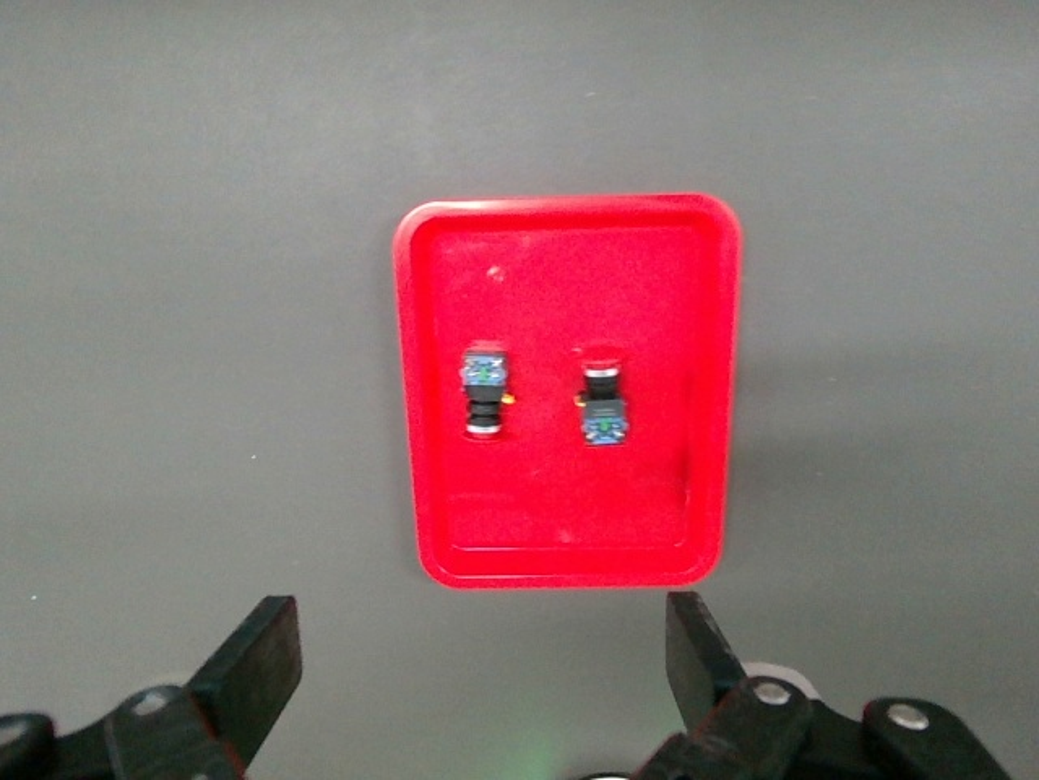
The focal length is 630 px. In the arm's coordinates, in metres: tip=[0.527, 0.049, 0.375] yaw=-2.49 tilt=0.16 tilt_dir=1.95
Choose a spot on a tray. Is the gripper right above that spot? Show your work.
Tray: at (567, 278)
Spot straight below the gripper: (530, 363)
Error right in the image ≈ 0.031 m
Error up in the image ≈ 0.071 m
Image right, in the arm's axes = (cos(yaw), sin(yaw)) = (cos(-2.49), sin(-2.49)) = (-0.795, -0.606)
Image up, in the arm's axes = (-sin(yaw), cos(yaw)) = (0.606, -0.795)
Move = error right × image right + error up × image up = 0.031 × (-0.795, -0.606) + 0.071 × (0.606, -0.795) = (0.018, -0.075) m
New position = tip + move = (0.527, 0.049) + (0.018, -0.075) = (0.545, -0.026) m
Distance to move = √(0.018² + (-0.075)²) = 0.077 m
Lined up (within 0.02 m)? 0.077 ≥ 0.02, so no
